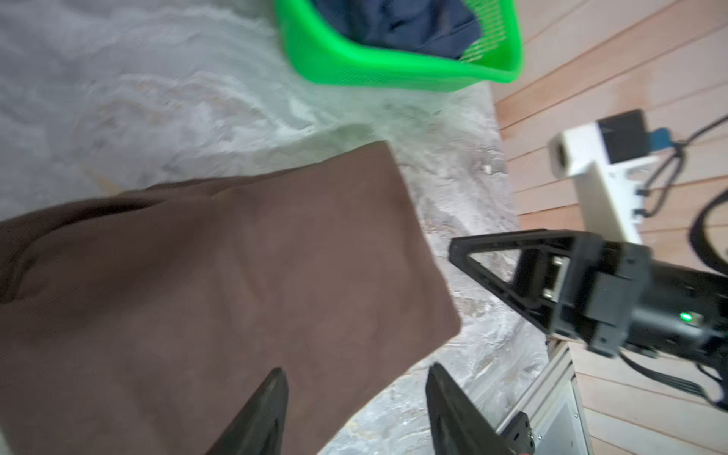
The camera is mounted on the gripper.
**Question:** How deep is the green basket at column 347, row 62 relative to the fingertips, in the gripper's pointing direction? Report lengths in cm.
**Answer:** 19.6

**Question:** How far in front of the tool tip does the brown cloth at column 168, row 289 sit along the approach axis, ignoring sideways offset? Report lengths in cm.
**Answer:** 8.3

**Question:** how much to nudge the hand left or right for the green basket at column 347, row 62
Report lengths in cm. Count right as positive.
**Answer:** -0.4

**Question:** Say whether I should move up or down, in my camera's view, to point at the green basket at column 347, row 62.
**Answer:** up

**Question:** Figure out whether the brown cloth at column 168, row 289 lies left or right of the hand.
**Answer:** left

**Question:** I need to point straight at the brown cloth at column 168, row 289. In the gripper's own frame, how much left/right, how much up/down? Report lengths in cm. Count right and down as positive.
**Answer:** -12.9, 2.4

